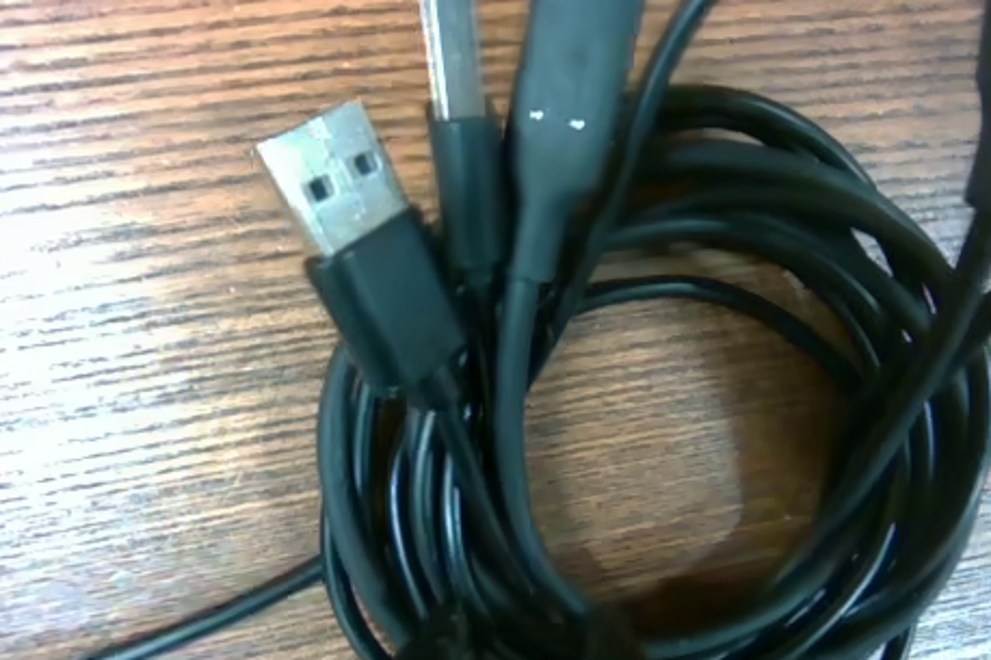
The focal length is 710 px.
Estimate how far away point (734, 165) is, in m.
0.100
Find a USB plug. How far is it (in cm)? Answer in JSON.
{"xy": [373, 269], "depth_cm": 7.5}
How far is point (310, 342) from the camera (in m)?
0.104
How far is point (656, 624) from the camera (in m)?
0.115
